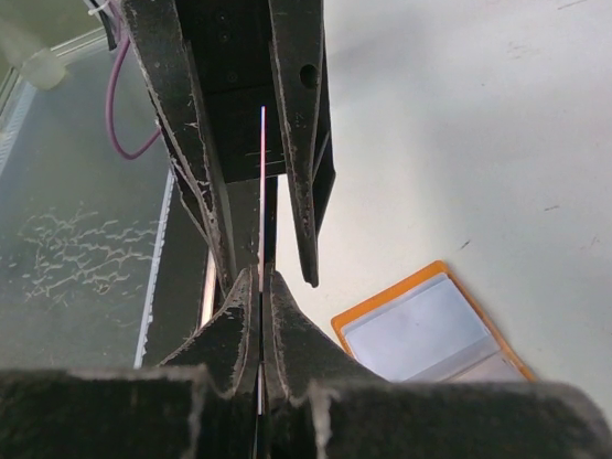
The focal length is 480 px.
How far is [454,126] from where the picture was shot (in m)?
0.463

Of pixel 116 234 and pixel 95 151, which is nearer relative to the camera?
pixel 116 234

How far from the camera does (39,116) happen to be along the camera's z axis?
0.761m

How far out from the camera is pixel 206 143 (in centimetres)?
18.7

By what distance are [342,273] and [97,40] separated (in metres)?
0.687

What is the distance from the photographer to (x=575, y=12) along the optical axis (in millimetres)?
484

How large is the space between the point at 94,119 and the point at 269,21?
594 mm

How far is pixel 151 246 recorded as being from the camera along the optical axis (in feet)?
1.684

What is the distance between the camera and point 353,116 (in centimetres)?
51.5

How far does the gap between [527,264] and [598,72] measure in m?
0.201

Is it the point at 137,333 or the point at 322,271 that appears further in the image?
the point at 137,333

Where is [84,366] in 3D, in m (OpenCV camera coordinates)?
(-0.223, 0.138, 0.459)

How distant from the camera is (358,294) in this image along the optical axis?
407 mm

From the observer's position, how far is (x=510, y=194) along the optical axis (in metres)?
0.408

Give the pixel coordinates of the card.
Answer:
(264, 180)

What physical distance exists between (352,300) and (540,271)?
0.473ft

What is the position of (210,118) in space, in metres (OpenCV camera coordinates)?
(-0.044, -0.050, 0.213)

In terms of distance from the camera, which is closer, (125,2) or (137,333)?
(125,2)
